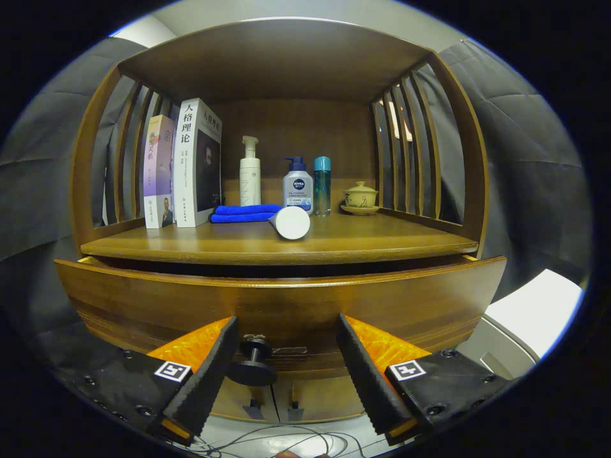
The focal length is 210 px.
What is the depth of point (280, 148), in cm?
49.0
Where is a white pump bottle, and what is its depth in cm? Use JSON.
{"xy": [250, 163], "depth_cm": 39.9}
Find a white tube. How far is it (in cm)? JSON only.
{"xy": [289, 220], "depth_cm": 22.9}
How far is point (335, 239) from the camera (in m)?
0.234
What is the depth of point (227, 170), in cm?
49.2
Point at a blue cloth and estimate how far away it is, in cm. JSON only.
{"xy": [252, 208], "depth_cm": 36.5}
